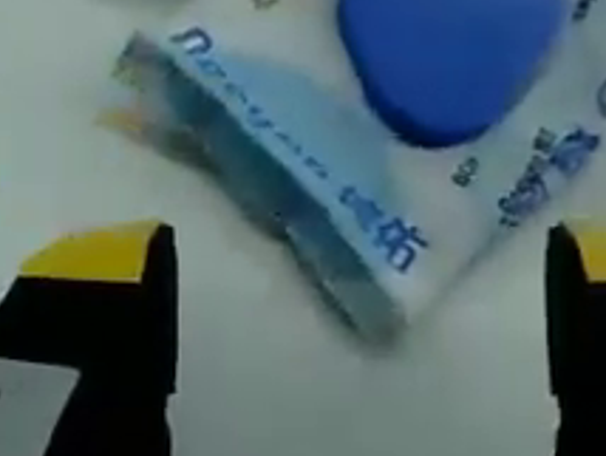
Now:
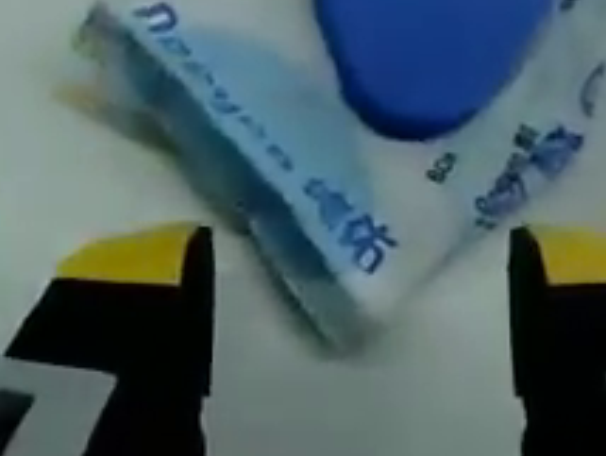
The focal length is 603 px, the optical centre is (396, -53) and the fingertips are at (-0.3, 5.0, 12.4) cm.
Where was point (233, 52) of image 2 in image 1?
[265, 72]
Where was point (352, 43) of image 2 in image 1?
[375, 59]
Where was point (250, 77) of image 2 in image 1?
[282, 95]
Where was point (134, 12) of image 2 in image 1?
[170, 39]
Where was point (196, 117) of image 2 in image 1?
[236, 134]
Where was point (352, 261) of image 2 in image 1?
[386, 262]
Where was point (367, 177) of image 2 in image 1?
[396, 184]
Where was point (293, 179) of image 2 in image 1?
[328, 188]
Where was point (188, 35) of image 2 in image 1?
[222, 58]
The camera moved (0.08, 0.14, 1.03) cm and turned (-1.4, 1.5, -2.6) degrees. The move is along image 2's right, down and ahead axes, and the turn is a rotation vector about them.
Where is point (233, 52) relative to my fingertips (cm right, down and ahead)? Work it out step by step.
Same point in image 1: (265, 72)
Lens distortion: too large to triangulate
Depth by eye ~ 16.3 cm
Right of the camera ~ -4.6 cm
Down from the camera ~ 2.9 cm
Offset = (right, down, depth) - fingertips = (-4.6, 2.9, 16.3) - (-0.3, 5.0, 12.4) = (-4.3, -2.1, 3.9) cm
Between the fingers? no
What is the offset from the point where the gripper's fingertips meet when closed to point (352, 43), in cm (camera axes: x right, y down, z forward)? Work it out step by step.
Same point in image 1: (375, 59)
Lens distortion: small
With the camera's turn undone = (375, 59) rotated by (1.4, -1.5, 2.6) degrees = (355, 43)
Shift in x = 355 - 352 = 3 px, too small to triangulate
Depth by eye ~ 17.6 cm
Right of the camera = (x - centre x) * depth / focal length = (352 - 396) * 17.6 / 603 = -1.3 cm
Down from the camera = (y - centre y) * depth / focal length = (43 - (-53)) * 17.6 / 603 = 2.8 cm
Offset = (right, down, depth) - fingertips = (-1.3, 2.8, 17.6) - (-0.3, 5.0, 12.4) = (-1.0, -2.2, 5.2) cm
Between the fingers? no
